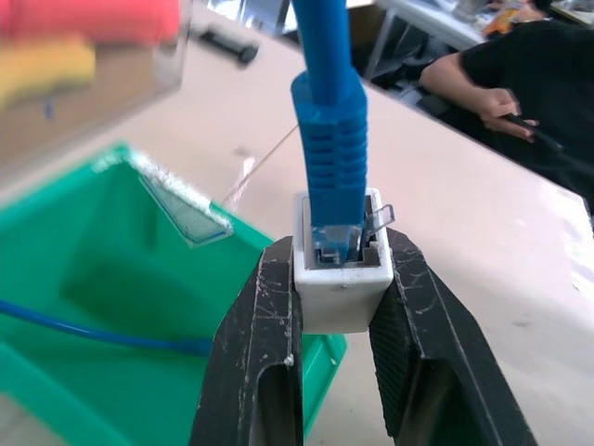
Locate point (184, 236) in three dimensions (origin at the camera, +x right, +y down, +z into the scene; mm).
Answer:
(-60, 6, 196)

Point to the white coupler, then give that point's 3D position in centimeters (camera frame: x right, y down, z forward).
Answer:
(342, 283), at (0.9, 1.2, 7.1)

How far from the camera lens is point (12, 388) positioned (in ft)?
0.404

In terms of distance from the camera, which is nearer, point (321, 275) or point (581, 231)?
point (321, 275)

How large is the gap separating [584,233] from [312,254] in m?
0.538

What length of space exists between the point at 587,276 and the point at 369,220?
45.3 cm

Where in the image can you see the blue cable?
(332, 158)

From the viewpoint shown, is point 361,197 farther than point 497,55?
No

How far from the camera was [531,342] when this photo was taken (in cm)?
31.0

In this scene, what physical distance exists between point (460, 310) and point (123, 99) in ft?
1.240

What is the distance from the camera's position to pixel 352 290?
7.3cm

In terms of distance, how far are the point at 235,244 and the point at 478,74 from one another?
3.072 feet

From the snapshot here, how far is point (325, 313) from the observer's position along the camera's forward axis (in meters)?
0.080

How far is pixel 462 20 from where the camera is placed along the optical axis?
1.251m

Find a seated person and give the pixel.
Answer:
(529, 73)

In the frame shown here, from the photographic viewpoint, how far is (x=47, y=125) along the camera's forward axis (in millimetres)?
290

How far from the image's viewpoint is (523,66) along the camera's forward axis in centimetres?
83.3

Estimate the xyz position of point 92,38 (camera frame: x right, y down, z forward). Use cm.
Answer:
(-16.3, -14.8, 28.7)

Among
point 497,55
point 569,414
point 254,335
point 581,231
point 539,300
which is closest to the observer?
point 254,335

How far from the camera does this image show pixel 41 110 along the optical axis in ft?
0.917
